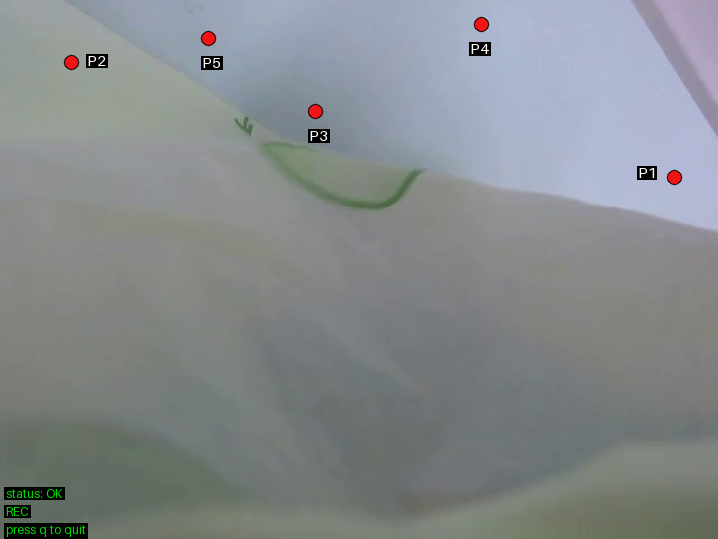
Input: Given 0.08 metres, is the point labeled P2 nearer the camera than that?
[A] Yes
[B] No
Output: B
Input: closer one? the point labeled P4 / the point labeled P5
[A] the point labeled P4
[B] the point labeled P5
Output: B
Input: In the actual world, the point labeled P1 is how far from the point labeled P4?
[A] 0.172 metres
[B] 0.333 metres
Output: A
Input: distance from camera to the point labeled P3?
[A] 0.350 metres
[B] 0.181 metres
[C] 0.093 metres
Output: B
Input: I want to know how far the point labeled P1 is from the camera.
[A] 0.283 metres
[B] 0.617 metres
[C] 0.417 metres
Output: A
